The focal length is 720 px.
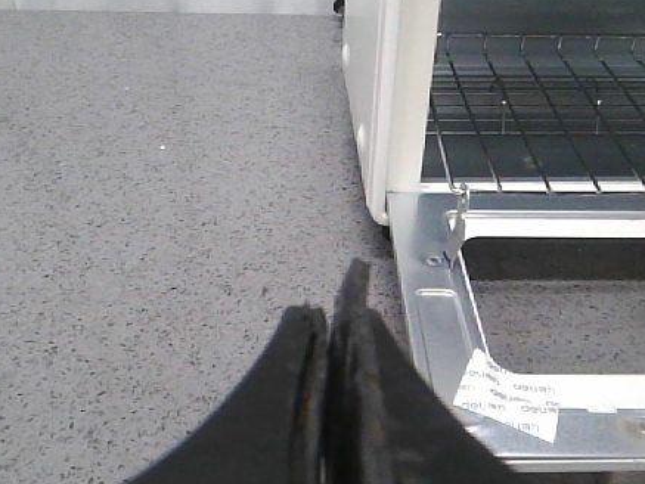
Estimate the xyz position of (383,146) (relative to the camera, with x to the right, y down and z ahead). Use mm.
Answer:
(31, -49, 367)

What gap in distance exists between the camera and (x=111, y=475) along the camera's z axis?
0.964 ft

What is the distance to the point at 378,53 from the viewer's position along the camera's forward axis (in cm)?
34.1

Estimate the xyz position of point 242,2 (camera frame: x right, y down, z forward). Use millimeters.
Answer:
(-80, -240, 714)

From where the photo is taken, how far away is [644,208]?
1.241 feet

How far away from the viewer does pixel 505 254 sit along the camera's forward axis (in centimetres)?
40.7

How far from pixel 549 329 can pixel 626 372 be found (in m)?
0.04

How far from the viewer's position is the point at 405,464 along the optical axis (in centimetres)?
7.4

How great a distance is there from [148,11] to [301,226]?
1.306ft

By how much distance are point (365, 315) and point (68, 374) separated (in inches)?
10.08

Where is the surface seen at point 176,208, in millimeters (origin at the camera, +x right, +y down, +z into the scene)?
(-89, -20, 441)

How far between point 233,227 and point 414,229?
0.388 ft

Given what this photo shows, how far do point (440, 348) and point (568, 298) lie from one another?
114 mm

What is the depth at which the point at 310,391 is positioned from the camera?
0.314 ft

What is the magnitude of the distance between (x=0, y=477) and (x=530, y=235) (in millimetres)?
258

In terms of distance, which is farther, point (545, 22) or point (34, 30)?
point (34, 30)

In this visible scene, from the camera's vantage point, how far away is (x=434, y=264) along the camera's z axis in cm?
33.8

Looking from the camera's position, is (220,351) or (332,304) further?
(332,304)

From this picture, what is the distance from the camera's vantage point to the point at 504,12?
0.55m

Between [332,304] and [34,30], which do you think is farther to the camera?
[34,30]

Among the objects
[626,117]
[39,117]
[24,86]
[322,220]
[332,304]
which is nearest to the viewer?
[332,304]

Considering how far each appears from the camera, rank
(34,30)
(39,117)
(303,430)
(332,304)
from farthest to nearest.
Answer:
(34,30), (39,117), (332,304), (303,430)

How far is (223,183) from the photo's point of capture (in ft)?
1.52
